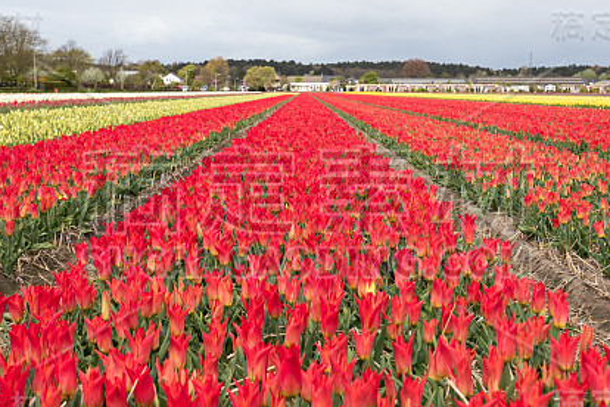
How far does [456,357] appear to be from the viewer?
2.19 metres

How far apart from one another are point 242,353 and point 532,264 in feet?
14.9

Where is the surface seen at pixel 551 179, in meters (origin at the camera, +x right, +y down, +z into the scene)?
(3.27, -0.32, 8.65)

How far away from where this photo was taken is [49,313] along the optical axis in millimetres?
2623

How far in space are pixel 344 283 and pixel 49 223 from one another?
13.2 ft

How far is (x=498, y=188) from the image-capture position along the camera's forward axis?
9.44m

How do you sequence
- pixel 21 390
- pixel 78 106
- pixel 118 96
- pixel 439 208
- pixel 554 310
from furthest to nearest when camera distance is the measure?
pixel 118 96 → pixel 78 106 → pixel 439 208 → pixel 554 310 → pixel 21 390

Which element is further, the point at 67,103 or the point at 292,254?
the point at 67,103

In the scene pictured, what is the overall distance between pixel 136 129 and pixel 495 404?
41.9 ft

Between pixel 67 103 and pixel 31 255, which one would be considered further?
pixel 67 103

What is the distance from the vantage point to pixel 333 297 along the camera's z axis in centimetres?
298

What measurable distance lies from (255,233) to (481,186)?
551cm

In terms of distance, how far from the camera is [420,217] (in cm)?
480

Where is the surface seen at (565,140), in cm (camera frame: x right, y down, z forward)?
(612, -147, 1538)

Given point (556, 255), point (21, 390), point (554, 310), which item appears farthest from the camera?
point (556, 255)

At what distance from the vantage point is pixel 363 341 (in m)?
2.41

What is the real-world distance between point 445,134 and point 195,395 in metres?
13.0

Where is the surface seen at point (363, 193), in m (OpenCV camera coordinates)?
(0.58, -0.09, 6.56)

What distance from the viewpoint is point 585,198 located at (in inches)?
274

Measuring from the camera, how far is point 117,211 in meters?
8.51

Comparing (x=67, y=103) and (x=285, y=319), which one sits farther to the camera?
(x=67, y=103)

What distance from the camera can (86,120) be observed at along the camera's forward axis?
60.7 feet

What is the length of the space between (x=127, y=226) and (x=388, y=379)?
9.76 ft
